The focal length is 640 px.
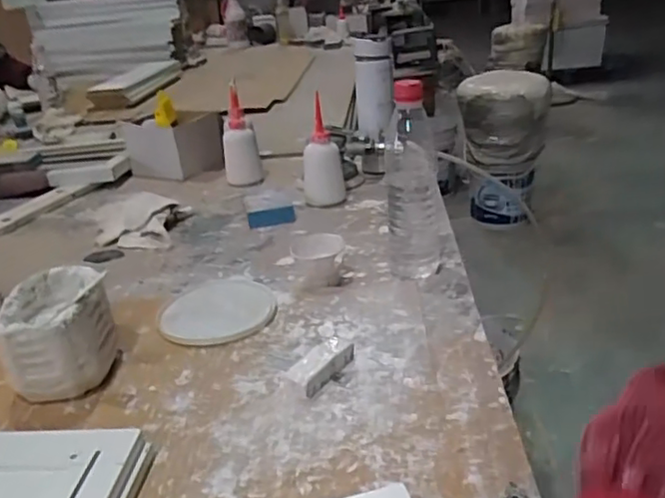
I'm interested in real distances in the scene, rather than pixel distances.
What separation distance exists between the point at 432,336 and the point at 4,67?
2.008 metres

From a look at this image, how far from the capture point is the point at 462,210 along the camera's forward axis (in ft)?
9.506

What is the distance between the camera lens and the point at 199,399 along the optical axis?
552 mm

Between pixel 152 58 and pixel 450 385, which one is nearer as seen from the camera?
pixel 450 385

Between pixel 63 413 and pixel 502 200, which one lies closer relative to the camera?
pixel 63 413

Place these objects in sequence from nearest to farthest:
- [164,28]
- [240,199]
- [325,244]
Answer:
1. [325,244]
2. [240,199]
3. [164,28]

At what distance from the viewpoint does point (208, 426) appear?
51.5cm

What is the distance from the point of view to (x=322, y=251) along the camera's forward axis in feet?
2.394

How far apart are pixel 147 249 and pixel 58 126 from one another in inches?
36.58

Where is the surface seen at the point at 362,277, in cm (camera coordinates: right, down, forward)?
(3.6, 3.4, 74.6)

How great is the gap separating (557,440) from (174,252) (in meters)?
1.124

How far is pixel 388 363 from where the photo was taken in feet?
1.892

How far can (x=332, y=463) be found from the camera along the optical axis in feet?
1.532

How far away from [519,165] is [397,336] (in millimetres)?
2160

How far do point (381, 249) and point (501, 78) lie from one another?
6.469 ft

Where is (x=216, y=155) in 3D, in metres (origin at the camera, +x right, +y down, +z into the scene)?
(-0.213, -0.172, 1.171)

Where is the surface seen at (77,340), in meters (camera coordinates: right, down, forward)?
(-0.220, 0.079, 0.548)

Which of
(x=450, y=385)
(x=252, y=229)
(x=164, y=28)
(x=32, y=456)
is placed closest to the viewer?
(x=32, y=456)

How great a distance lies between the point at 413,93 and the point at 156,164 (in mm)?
697

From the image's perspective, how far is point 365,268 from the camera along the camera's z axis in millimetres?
770

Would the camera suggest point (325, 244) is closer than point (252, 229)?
Yes

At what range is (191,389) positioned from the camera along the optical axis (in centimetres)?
56.5

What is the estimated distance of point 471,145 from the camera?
271.0 cm
